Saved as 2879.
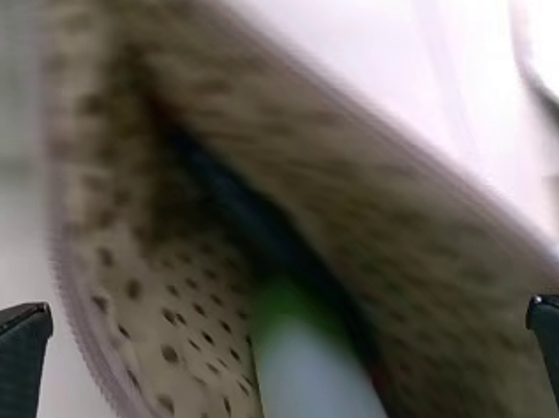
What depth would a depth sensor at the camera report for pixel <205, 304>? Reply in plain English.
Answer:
It's roughly 17.4 cm from the lens.
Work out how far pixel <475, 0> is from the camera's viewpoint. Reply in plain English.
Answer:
It's roughly 39.1 cm from the lens.
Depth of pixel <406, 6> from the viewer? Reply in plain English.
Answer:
Roughly 34.7 cm from the viewpoint.
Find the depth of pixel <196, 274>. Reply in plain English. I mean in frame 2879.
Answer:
Estimated at 17.9 cm.
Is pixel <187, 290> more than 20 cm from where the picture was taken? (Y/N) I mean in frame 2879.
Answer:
N.
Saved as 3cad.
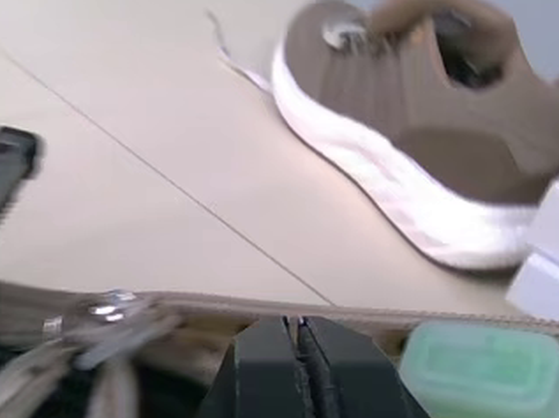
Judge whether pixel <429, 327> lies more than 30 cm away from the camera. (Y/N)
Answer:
N.
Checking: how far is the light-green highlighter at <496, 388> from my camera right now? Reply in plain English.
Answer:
Estimated at 10.8 cm.
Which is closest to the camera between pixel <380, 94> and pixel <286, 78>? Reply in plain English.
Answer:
Pixel <380, 94> is closer to the camera.
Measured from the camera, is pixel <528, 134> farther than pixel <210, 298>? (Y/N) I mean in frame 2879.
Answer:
Y.
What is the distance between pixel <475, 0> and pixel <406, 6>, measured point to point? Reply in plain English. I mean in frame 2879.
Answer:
I get 6.3 cm.
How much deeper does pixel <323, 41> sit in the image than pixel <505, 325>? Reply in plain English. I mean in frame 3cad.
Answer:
36.7 cm more distance.
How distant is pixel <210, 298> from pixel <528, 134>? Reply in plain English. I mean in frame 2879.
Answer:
My estimate is 25.9 cm.
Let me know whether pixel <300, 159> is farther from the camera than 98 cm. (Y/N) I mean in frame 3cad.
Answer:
N.
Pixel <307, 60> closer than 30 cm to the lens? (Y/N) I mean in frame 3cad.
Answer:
N.
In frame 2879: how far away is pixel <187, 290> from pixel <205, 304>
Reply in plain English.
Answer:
0.6 cm
